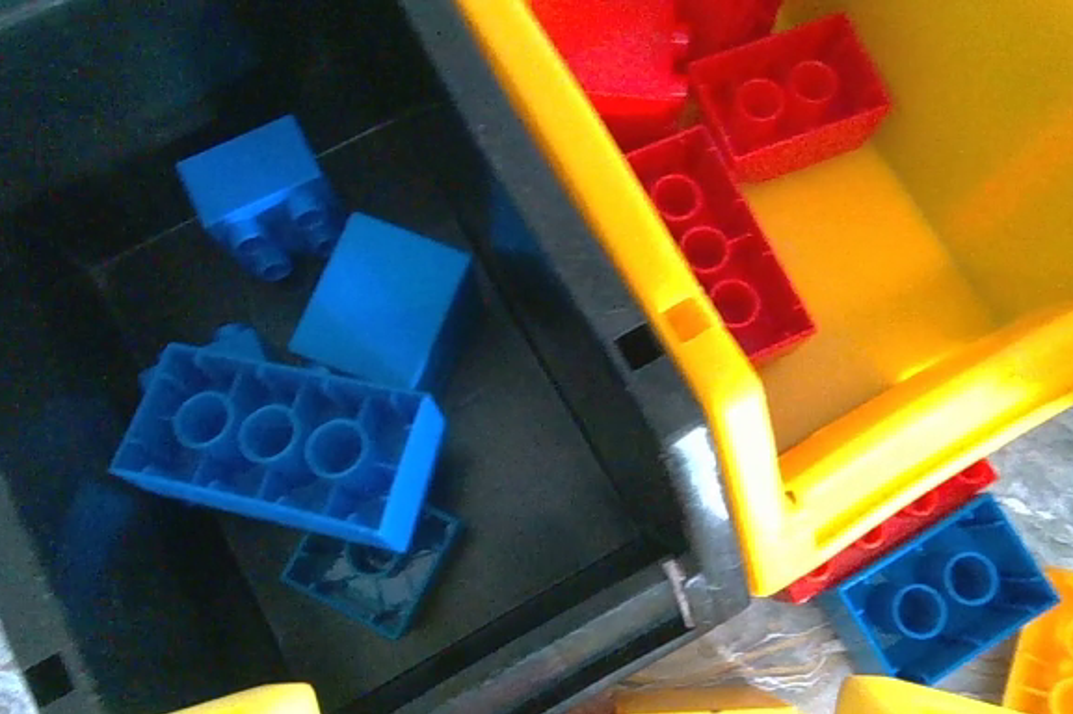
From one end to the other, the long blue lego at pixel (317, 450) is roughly 7cm.
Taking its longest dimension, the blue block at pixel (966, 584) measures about 5cm.
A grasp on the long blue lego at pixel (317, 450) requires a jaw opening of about 3cm.
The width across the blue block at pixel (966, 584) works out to 3cm.
